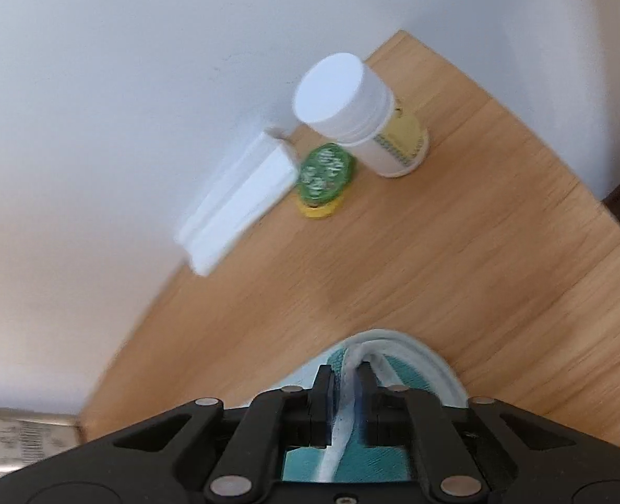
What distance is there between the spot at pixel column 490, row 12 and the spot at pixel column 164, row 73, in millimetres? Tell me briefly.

It's about 240 mm.

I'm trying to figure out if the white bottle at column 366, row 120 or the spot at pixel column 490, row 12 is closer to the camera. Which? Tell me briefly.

The white bottle at column 366, row 120 is nearer the lens.

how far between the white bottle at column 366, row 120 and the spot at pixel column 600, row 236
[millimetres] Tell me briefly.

My estimate is 114 mm.

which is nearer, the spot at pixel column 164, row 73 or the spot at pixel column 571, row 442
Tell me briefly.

The closer one is the spot at pixel column 571, row 442.

